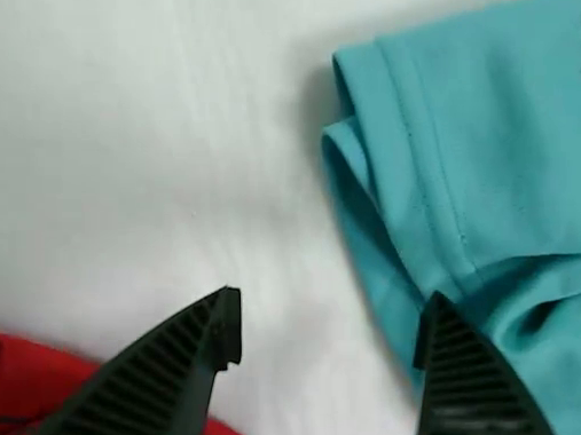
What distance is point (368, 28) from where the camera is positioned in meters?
0.14

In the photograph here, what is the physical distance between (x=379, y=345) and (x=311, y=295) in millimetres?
28

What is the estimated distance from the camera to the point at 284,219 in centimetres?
15.9

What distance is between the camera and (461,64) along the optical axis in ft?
0.47

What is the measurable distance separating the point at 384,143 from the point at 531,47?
0.146ft

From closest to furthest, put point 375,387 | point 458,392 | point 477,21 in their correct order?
point 458,392 < point 477,21 < point 375,387

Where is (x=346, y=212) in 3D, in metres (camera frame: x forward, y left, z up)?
(0.157, -0.017, 0.002)

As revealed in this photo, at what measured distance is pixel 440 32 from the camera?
141mm

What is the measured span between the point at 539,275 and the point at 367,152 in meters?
0.06

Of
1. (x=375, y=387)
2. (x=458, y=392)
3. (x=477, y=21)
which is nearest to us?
(x=458, y=392)

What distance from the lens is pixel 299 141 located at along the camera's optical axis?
0.499ft

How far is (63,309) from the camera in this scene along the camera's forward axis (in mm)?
168

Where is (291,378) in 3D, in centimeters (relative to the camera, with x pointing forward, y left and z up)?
(17.4, 0.0, -5.4)

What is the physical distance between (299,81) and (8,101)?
85 mm

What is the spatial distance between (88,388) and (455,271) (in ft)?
0.34

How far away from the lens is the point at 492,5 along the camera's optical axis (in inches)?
5.51

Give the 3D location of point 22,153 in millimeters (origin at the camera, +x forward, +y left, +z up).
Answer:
(154, 81, 19)

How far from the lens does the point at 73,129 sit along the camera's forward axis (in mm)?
152

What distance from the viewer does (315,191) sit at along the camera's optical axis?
156 mm

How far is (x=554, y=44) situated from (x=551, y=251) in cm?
5.5

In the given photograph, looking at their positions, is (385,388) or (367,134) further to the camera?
(385,388)

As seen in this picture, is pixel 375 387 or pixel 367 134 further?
pixel 375 387

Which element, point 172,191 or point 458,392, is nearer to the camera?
point 458,392
